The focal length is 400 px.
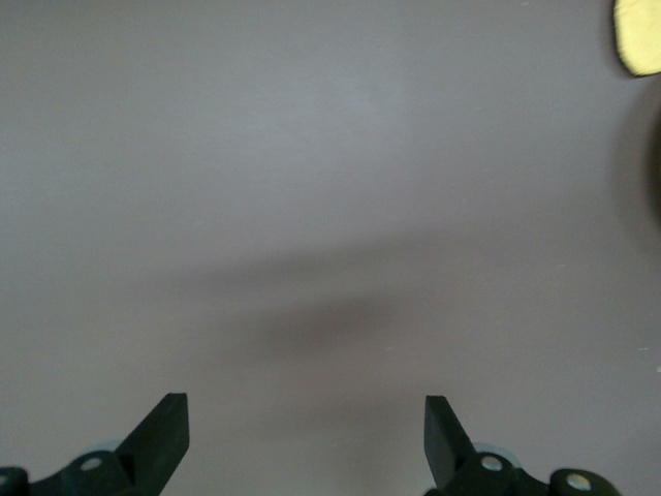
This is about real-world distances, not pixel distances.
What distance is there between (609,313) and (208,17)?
2.090 ft

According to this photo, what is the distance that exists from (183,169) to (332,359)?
30.6 centimetres

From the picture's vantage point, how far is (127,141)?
1.550 feet

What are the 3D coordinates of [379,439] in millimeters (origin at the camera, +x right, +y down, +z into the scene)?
(65, 265, 564)

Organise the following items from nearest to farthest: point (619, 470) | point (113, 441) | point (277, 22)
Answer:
point (277, 22) < point (113, 441) < point (619, 470)

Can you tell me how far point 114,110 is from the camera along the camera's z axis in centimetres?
46.5

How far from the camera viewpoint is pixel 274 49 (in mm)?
461

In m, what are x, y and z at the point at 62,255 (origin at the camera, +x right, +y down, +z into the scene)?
(-0.338, 0.004, 0.494)

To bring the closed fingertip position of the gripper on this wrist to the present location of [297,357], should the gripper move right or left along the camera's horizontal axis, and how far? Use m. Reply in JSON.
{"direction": "left", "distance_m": 0.037}

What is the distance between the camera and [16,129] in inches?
18.28

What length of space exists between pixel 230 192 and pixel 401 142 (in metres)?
0.217

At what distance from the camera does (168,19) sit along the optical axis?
450mm

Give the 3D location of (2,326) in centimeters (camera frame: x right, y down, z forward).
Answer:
(-42.3, 9.4, 50.7)

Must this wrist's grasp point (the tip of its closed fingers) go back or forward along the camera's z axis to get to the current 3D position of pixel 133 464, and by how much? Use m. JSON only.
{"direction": "back", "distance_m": 0.051}

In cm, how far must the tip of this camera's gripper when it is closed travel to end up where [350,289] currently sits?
35.5

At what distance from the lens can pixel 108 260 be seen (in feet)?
1.634

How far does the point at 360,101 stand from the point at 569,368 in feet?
1.516

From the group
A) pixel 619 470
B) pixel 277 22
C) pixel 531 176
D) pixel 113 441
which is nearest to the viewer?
pixel 277 22

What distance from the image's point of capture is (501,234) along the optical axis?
0.516 m

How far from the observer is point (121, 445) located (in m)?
0.115

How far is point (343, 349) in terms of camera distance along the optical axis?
534 mm

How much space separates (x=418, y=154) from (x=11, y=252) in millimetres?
517

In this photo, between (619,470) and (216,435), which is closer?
(216,435)

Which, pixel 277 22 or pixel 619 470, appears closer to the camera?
pixel 277 22

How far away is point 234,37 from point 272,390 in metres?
0.442

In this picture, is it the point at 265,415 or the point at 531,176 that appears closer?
the point at 531,176

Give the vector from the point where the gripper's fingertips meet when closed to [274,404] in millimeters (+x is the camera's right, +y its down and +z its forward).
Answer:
(-71, 145, 380)
